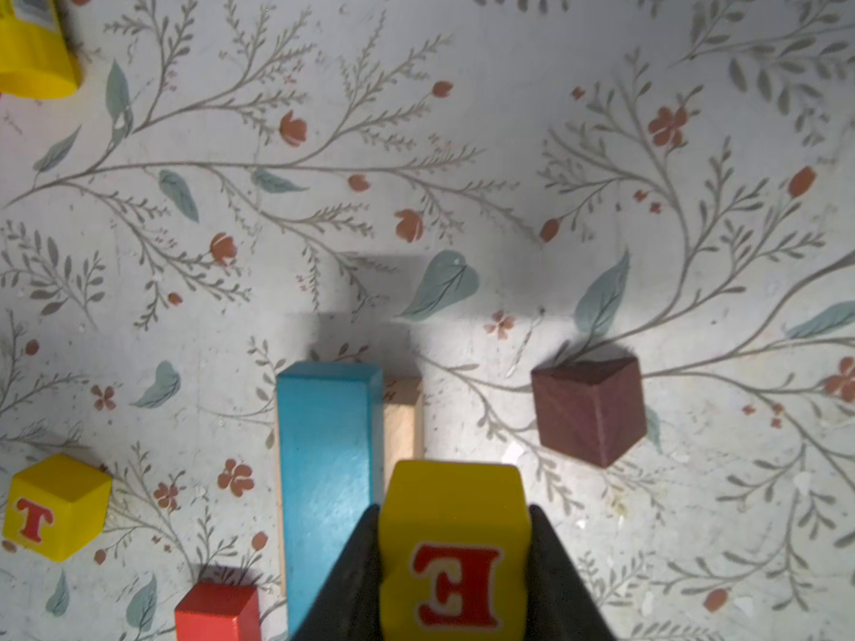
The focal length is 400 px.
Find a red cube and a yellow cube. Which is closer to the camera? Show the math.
Red cube: pixel (218, 612), depth ≈ 17.3 cm
Yellow cube: pixel (454, 514), depth ≈ 7.7 cm
Depths: 7.7 < 17.3
Closer: yellow cube
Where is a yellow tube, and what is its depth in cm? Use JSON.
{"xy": [26, 62], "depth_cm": 14.1}
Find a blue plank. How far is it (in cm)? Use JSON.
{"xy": [329, 407], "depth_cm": 12.0}
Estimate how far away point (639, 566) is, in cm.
16.2
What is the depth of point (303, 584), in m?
0.129
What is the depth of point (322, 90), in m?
0.151
